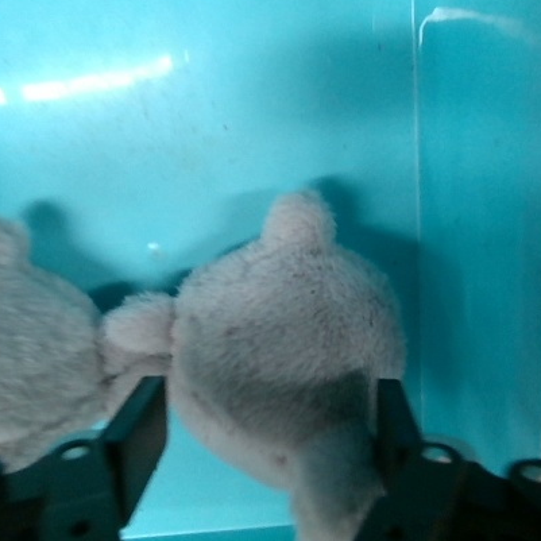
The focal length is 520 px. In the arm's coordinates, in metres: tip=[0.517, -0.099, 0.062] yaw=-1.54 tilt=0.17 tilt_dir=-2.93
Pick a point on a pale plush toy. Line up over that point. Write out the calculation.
Pale plush toy: pixel (275, 342)
Going straight down, the gripper lands at: (269, 420)
Error right in the picture ≈ 0.003 m
Error up in the picture ≈ 0.026 m
Picture right, in the arm's axes = (cos(yaw), sin(yaw)) = (cos(-1.54), sin(-1.54)) = (0.031, -1.000)
Picture up, in the arm's axes = (-sin(yaw), cos(yaw)) = (1.000, 0.031)
Move = error right × picture right + error up × picture up = 0.003 × (0.031, -1.000) + 0.026 × (1.000, 0.031) = (0.026, -0.002) m
Goal = tip + move = (0.517, -0.099) + (0.026, -0.002) = (0.543, -0.101) m
Distance to move = √(0.026² + (-0.002)²) = 0.026 m
Lined up before the move (within 0.02 m)? 0.026 ≥ 0.02, so no
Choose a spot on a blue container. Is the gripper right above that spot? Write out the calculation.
Blue container: pixel (116, 69)
Going straight down, the gripper lands at: (269, 420)
Error right in the picture ≈ -0.056 m
Error up in the picture ≈ 0.110 m
Picture right, in the arm's axes = (cos(yaw), sin(yaw)) = (cos(-1.54), sin(-1.54)) = (0.031, -1.000)
Picture up, in the arm's axes = (-sin(yaw), cos(yaw)) = (1.000, 0.031)
Move = error right × picture right + error up × picture up = -0.056 × (0.031, -1.000) + 0.110 × (1.000, 0.031) = (0.108, 0.059) m
Goal = tip + move = (0.517, -0.099) + (0.108, 0.059) = (0.625, -0.040) m
Distance to move = √(0.108² + 0.059²) = 0.123 m
Lined up (within 0.02 m)? 0.123 ≥ 0.02, so no
